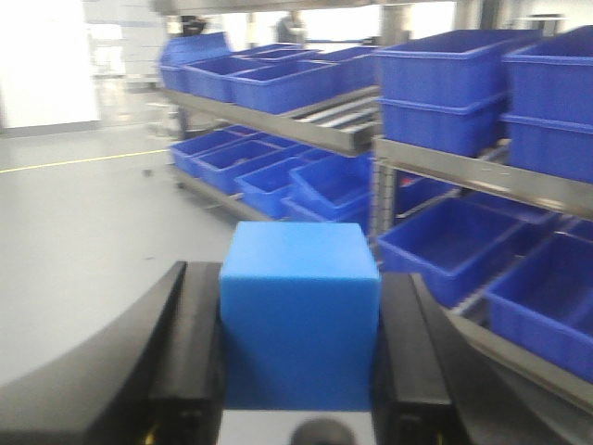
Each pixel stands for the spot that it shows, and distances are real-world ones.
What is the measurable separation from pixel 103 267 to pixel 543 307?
212.0 cm

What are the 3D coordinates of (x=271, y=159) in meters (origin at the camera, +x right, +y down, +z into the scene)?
(-0.092, -0.262, 2.845)

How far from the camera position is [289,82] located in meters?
1.98

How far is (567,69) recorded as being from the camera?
944 mm

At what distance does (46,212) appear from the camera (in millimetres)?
3295

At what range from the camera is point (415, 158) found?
49.55 inches

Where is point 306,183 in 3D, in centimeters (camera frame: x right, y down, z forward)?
(9.5, -8.9, 214.1)

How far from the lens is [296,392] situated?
0.10 meters

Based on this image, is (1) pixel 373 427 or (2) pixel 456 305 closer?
(1) pixel 373 427

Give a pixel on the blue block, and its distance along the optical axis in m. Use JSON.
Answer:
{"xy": [298, 315], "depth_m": 0.094}

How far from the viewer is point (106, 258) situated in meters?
2.64

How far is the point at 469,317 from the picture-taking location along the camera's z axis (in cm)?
166.1

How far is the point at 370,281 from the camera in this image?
0.09 m

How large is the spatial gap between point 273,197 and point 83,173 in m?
2.50

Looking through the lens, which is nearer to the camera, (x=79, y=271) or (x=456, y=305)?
(x=456, y=305)

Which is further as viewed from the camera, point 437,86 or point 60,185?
point 60,185

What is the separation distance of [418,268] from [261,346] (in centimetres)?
165.6
